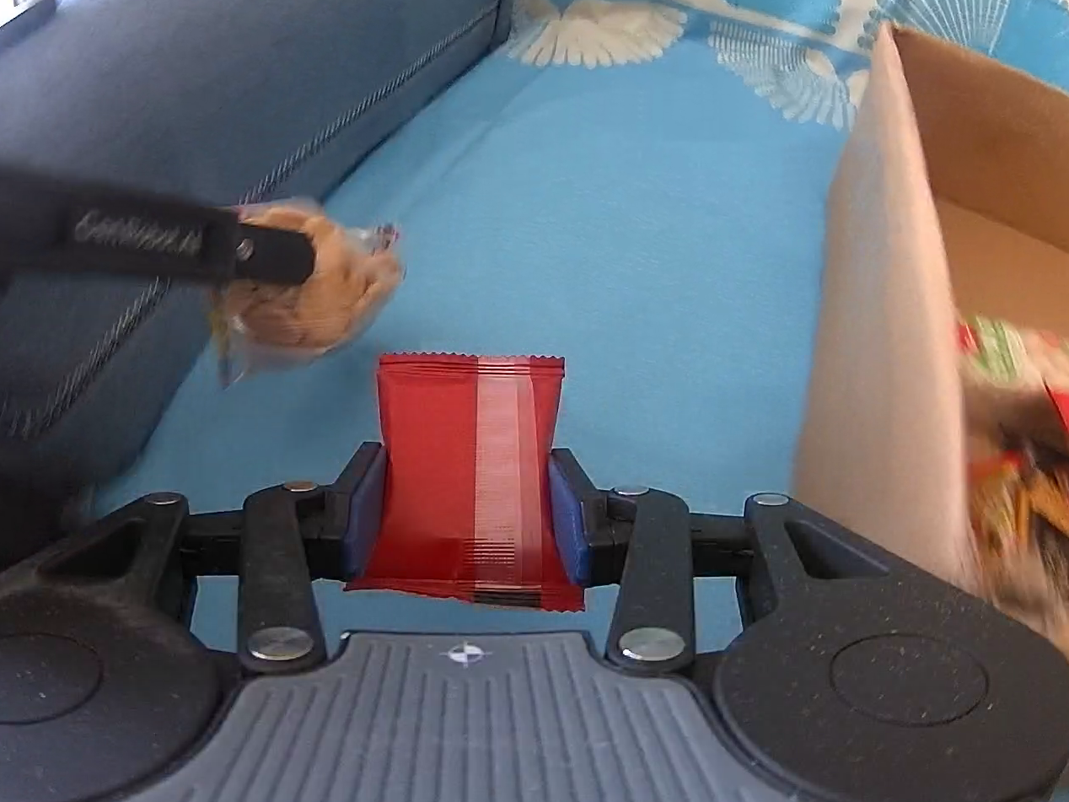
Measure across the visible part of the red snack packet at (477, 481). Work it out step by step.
Real span ≈ 5.0 cm
Opposite edges: (465, 600), (490, 357)
Apparent span = √((490 - 465)² + (600 - 357)²) = 244 px
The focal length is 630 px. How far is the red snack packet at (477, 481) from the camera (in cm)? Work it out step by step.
Distance = focal length × real span / apparent span = 630 × 5.0 / 244 = 12.9 cm
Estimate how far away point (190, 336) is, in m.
0.283
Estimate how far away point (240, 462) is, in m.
0.247
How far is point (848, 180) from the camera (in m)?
0.292
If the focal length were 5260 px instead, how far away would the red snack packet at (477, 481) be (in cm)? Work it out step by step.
Distance = focal length × real span / apparent span = 5260 × 5.0 / 244 = 107.8 cm
